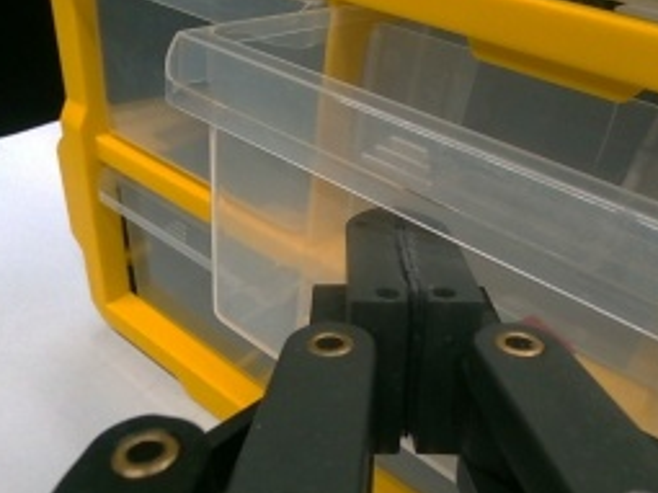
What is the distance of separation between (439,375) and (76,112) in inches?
8.82

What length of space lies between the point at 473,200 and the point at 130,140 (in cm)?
19.4

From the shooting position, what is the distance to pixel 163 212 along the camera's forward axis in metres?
0.24

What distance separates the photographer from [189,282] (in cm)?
26.5

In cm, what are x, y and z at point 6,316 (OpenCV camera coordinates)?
(-18.2, 3.9, 32.2)

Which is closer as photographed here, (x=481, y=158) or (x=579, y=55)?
(x=481, y=158)

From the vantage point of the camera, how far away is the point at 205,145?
21.7 centimetres

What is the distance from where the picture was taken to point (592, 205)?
3.06 inches

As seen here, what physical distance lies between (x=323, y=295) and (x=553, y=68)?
0.08 metres

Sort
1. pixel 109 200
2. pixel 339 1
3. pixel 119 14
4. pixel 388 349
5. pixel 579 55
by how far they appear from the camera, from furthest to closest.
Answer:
pixel 109 200 > pixel 119 14 > pixel 339 1 > pixel 579 55 > pixel 388 349

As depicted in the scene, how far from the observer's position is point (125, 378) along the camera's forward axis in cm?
29.4

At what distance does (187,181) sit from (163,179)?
0.01 meters

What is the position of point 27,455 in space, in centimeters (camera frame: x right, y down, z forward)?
(-13.4, 9.3, 25.4)

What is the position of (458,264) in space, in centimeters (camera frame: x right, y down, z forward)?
(2.1, 0.3, 9.2)

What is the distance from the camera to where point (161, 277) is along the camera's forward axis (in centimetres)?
28.0

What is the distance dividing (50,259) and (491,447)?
1.166 ft

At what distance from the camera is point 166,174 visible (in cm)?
23.5

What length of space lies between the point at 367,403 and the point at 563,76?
0.10m

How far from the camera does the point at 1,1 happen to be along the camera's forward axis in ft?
2.37

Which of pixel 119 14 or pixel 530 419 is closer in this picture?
pixel 530 419

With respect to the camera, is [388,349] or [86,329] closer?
[388,349]

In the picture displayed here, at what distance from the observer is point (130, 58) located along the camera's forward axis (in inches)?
8.82

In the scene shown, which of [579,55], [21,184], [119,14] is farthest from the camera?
[21,184]
